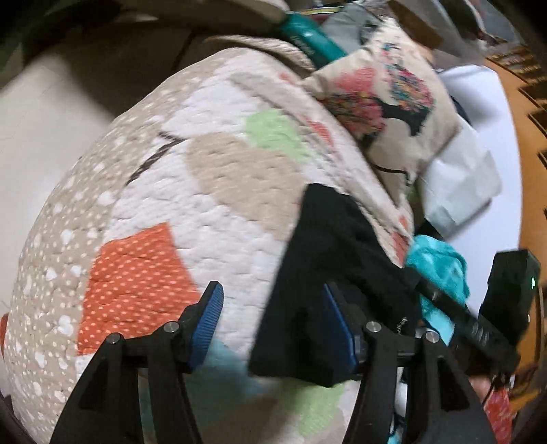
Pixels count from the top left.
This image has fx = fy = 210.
[request] Report the point-to-point distance between the spot at (x=125, y=324) and the turquoise cloth at (x=437, y=266). Give it in cm.
[reply] 57.4
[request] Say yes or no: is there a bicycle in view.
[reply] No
[request] Is the turquoise cloth at (x=437, y=266) less than 70 centimeters from the camera?
[reply] yes
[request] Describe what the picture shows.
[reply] A black robotic gripper reaches over a patterned, multicoloured bed cover with a dark piece of cloth lying on it, next to a floral cushion and other fabric items.
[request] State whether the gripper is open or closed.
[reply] Open
